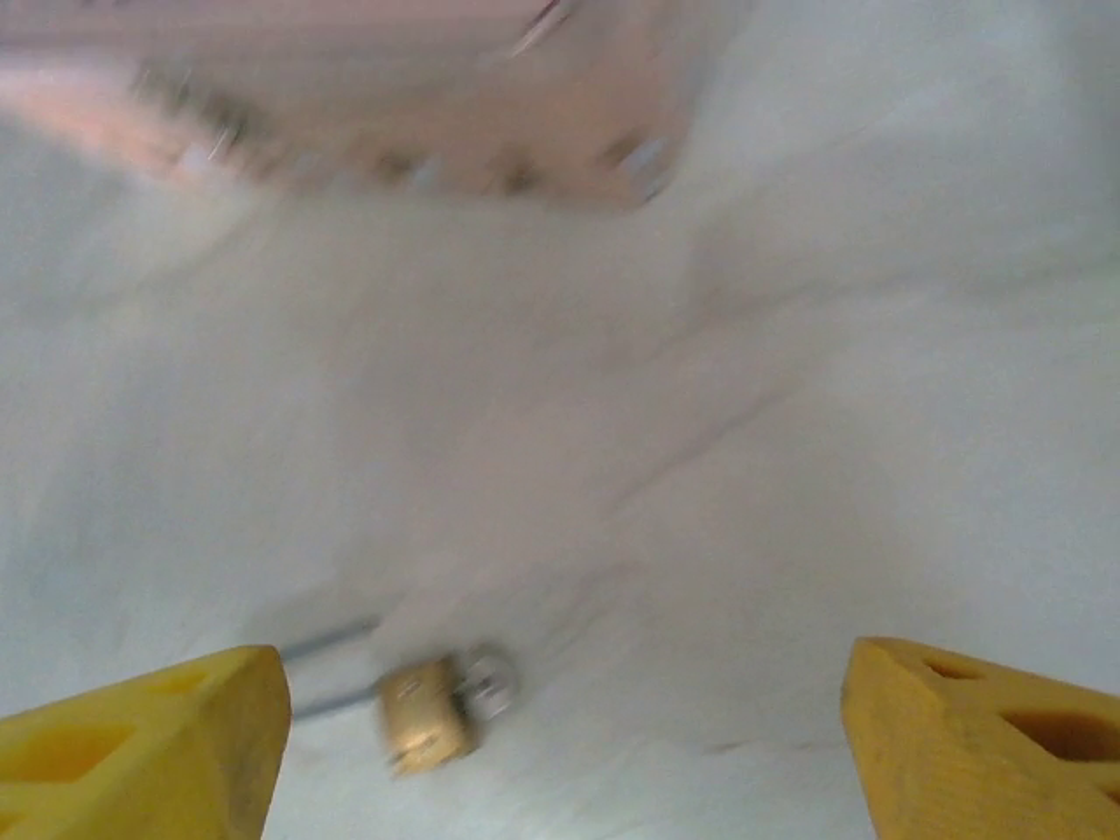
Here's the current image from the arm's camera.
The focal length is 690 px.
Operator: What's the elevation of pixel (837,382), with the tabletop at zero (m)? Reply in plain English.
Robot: It's 0.000 metres up.
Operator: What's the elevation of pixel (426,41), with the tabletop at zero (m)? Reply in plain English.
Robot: It's 0.085 metres up.
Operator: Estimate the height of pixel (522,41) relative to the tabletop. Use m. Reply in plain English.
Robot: It's 0.085 metres up.
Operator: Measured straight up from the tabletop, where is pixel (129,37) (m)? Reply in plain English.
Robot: It's 0.086 metres up.
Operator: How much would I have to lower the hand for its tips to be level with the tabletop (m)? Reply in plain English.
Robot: I'd estimate 0.110 metres.
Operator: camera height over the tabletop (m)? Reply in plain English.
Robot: It's 0.201 metres up.
